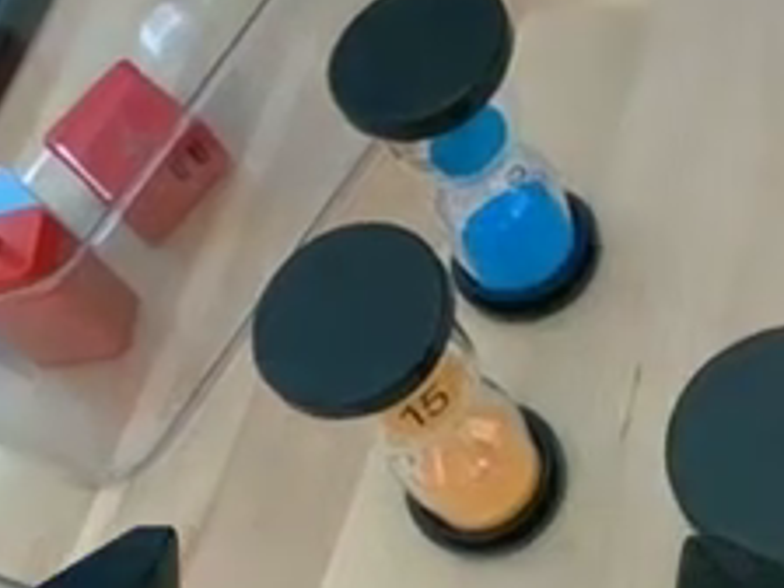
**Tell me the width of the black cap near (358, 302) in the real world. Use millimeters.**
45 mm

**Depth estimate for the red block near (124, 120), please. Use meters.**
0.423 m

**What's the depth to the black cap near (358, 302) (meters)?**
0.248 m

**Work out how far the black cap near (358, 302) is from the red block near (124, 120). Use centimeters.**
20.9 cm

